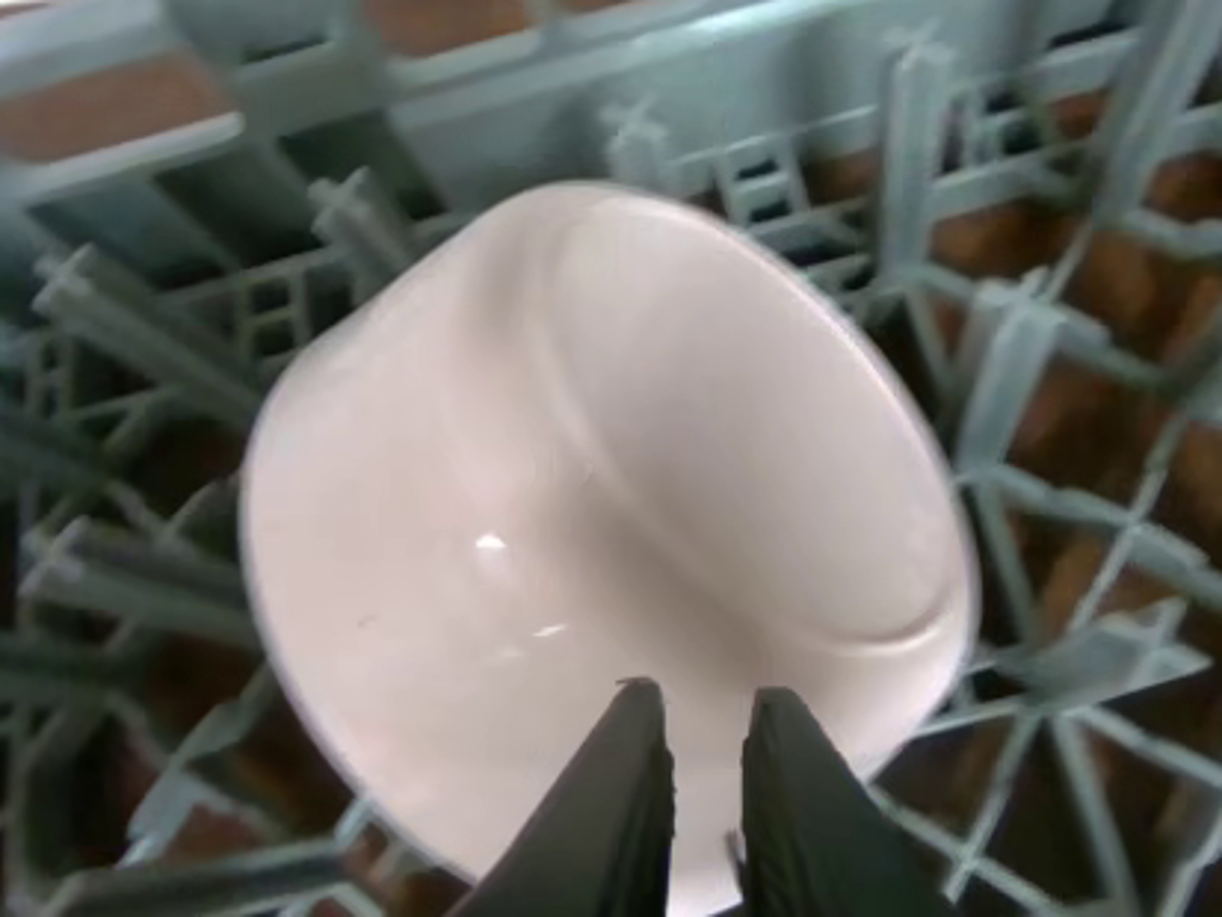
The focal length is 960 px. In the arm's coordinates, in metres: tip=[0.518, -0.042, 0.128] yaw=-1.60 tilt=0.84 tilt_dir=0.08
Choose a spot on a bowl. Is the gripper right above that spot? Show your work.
Bowl: pixel (569, 477)
Spot straight below the gripper: (771, 768)
Offset right in the image ≈ -0.024 m
Offset up in the image ≈ 0.037 m
Image right, in the arm's axes = (cos(yaw), sin(yaw)) = (cos(-1.60), sin(-1.60)) = (-0.029, -1.000)
Image up, in the arm's axes = (-sin(yaw), cos(yaw)) = (1.000, -0.029)
Move = offset right × image right + offset up × image up = -0.024 × (-0.029, -1.000) + 0.037 × (1.000, -0.029) = (0.038, 0.023) m
New position = tip + move = (0.518, -0.042) + (0.038, 0.023) = (0.556, -0.019) m
Distance to move = √(0.038² + 0.023²) = 0.044 m
Lined up (within 0.02 m)? 0.044 ≥ 0.02, so no
